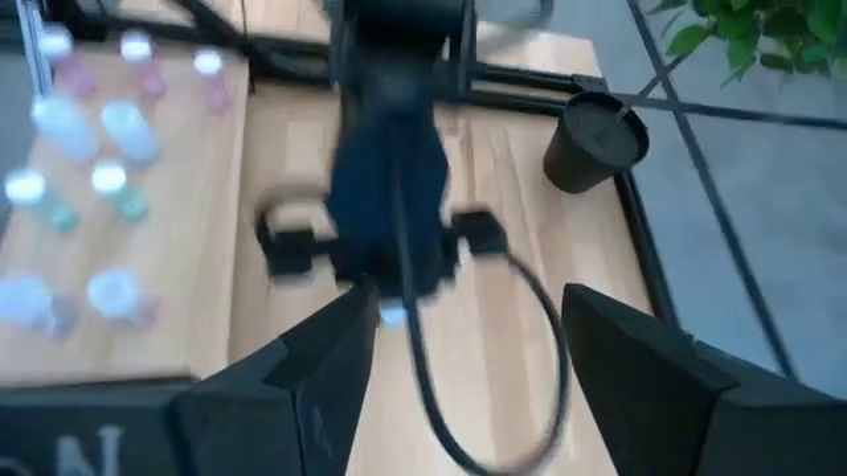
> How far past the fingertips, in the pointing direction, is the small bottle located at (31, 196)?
241 mm more.
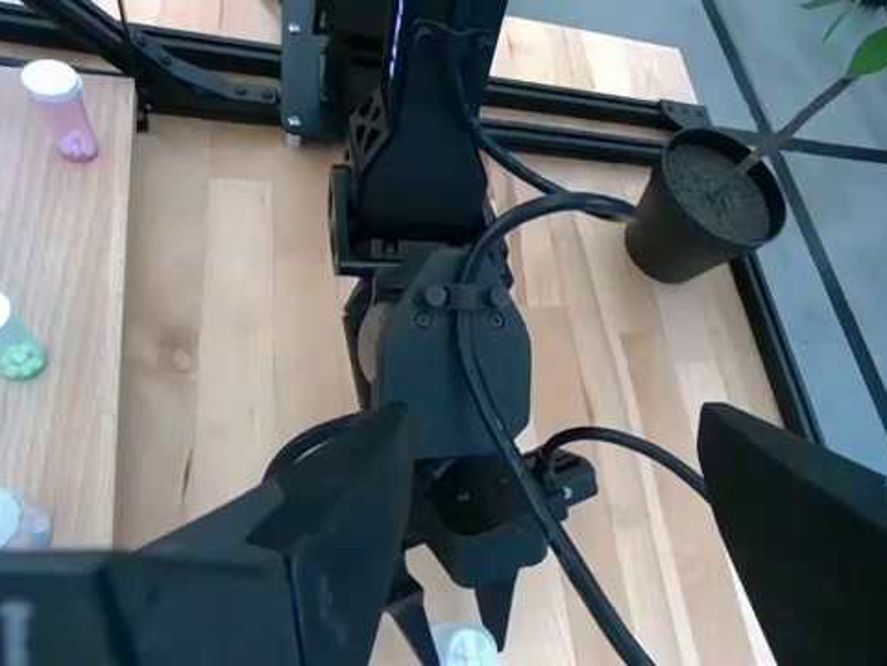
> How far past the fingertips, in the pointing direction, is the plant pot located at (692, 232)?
389 mm more.
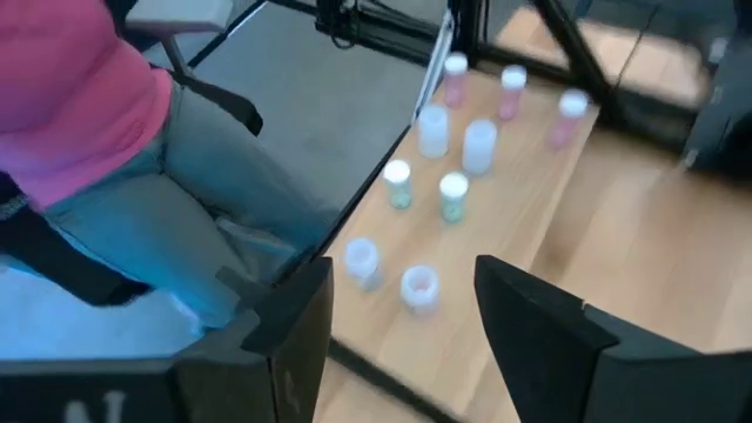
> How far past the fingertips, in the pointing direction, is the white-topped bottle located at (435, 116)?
336 mm more.
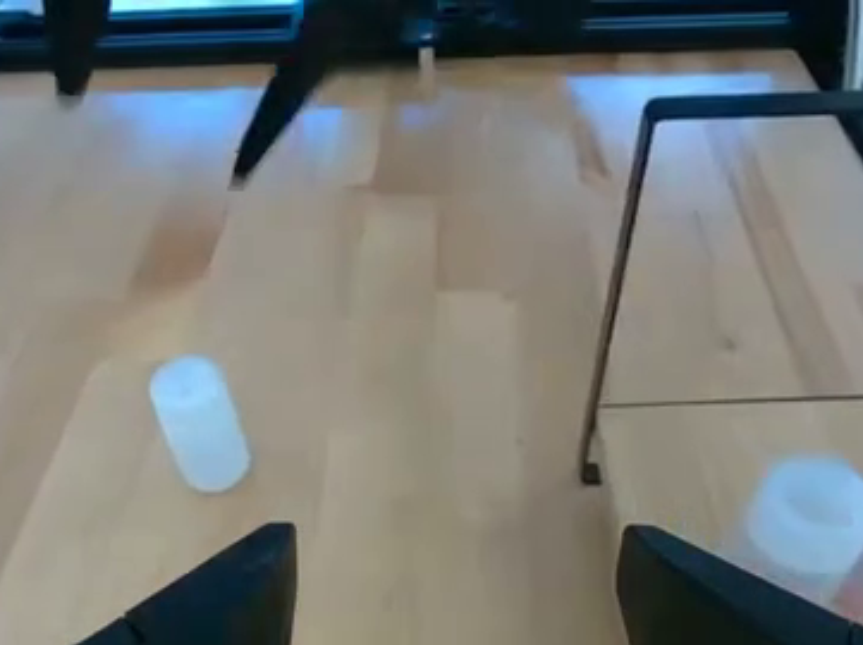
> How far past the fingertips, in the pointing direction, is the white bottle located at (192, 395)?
220 mm more.
